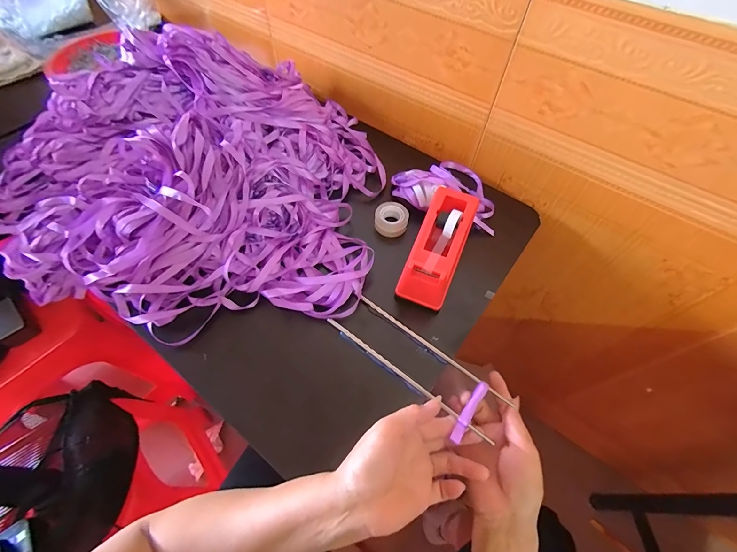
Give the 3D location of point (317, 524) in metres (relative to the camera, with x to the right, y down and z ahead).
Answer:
(-0.043, 0.208, 0.286)

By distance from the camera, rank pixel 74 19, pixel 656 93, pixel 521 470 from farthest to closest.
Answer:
1. pixel 74 19
2. pixel 656 93
3. pixel 521 470

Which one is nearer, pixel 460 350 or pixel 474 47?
pixel 474 47

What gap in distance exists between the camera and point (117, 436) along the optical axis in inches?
23.63

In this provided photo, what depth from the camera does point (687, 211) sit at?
1.437 ft

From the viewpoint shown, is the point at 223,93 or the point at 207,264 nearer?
the point at 207,264

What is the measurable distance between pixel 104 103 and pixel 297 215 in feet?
1.047

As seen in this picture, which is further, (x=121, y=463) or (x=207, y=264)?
(x=121, y=463)

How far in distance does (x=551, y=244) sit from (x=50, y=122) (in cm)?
78.9

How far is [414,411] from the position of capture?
314 mm

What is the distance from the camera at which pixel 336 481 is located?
0.295 metres

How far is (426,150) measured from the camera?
62.0 centimetres

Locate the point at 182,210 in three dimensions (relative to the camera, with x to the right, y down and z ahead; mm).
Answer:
(-219, -77, 404)

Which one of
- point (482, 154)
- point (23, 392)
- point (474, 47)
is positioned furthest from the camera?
point (23, 392)

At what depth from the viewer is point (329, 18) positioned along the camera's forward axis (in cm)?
56.6

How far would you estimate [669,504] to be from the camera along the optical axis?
762 millimetres

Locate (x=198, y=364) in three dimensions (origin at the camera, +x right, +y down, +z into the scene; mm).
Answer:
(-195, 102, 394)

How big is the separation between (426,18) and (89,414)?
32.91 inches

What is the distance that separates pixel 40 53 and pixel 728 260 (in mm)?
1411

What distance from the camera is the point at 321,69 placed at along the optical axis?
66.4 cm

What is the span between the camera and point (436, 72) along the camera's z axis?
0.510 metres

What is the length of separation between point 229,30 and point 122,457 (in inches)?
46.84

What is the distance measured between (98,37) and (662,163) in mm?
1115
